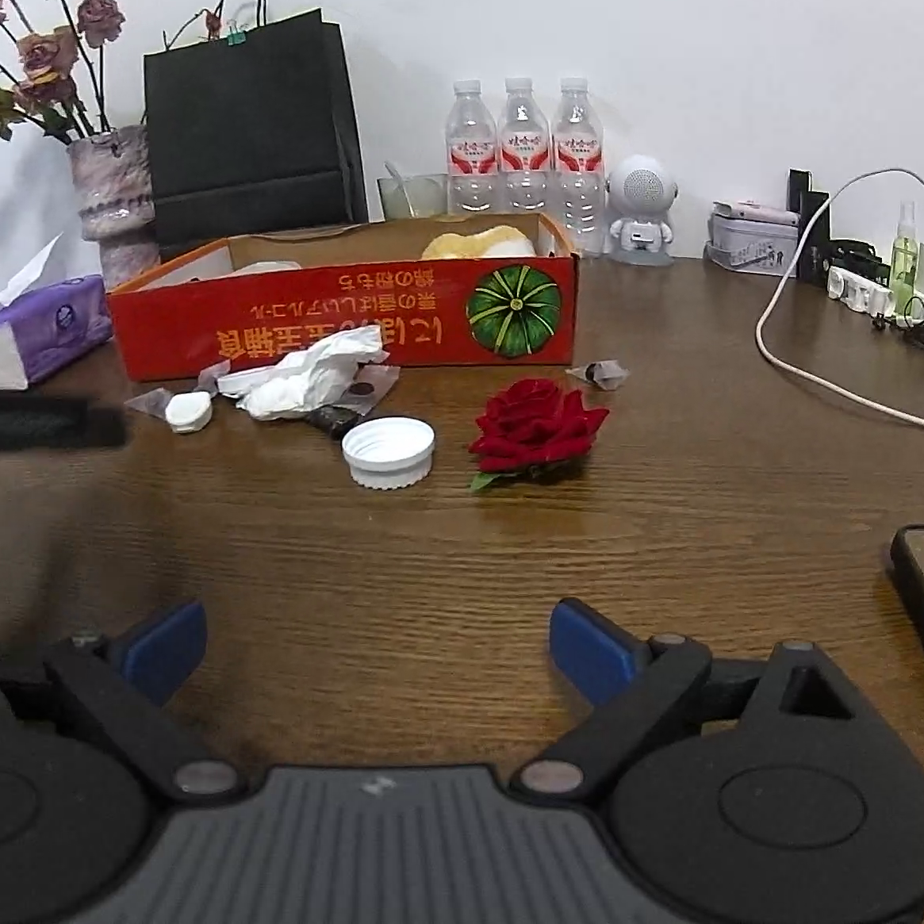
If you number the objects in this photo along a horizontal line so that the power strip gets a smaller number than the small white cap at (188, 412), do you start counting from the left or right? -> right
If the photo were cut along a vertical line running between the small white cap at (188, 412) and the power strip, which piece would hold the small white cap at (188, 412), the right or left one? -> left
